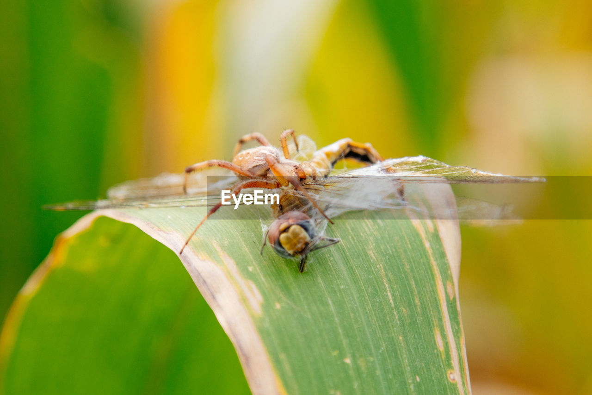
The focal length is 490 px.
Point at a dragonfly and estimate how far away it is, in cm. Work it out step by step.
Location: (308, 187)
Opposite edges: (52, 205), (543, 180)
Size in pixels = sqrt((543 - 52)^2 + (205 - 180)^2) = 492 px
Actual size: about 6.6 cm
Depth = focal length * actual size / size in pixels = 490 * 6.6 / 492 = 6.6 cm
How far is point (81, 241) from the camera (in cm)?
6.2
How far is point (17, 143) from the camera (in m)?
0.087
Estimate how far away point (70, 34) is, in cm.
9.4
